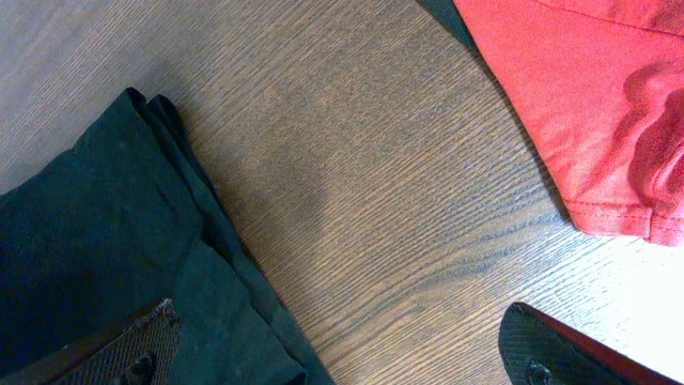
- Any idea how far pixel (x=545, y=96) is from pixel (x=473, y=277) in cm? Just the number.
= 10.6
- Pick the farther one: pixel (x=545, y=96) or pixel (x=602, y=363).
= pixel (x=545, y=96)
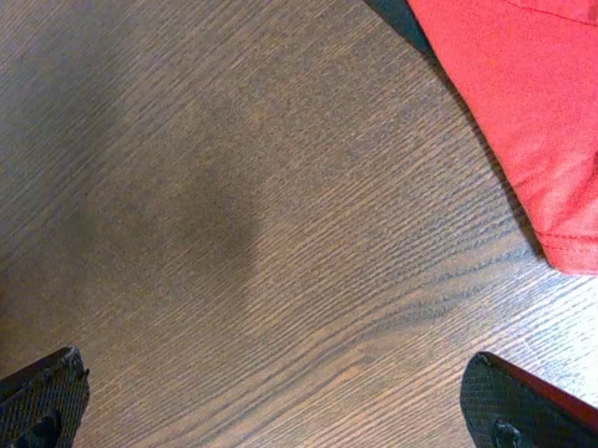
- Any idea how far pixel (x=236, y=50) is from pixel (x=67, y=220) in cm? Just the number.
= 14.8
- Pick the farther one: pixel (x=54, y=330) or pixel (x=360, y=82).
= pixel (x=54, y=330)
